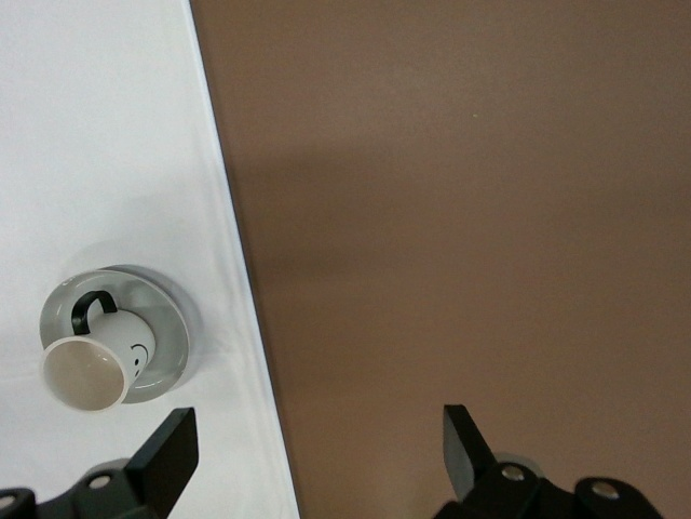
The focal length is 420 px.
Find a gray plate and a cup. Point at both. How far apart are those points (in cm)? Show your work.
Gray plate: pixel (135, 294), depth ≈ 51.1 cm
Cup: pixel (90, 368), depth ≈ 47.7 cm
Offset in the image plane ≈ 9.0 cm
Depth offset = 51.1 - 47.7 = 3.4 cm
Straight-line distance = sqrt(offset in the image plane^2 + depth offset^2) = sqrt(9.0^2 + 3.4^2) = 9.6 cm
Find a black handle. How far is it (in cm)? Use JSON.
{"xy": [80, 327], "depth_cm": 44.5}
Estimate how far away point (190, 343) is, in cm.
53.3
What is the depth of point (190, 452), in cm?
14.3
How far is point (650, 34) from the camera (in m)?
0.428
